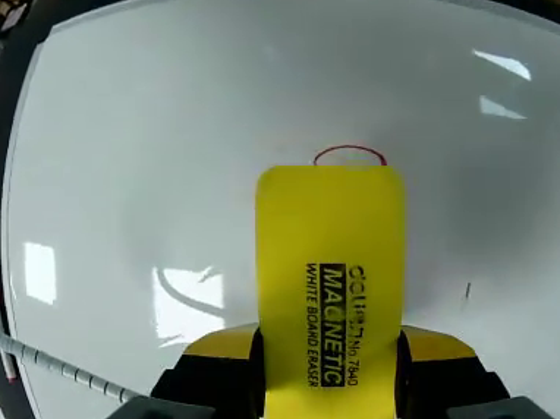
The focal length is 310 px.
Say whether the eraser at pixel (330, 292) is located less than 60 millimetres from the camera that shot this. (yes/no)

No

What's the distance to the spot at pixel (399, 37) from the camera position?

191 millimetres

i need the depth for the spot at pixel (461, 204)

180 millimetres

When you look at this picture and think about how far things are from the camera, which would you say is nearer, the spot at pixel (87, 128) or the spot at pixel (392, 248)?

The spot at pixel (392, 248)

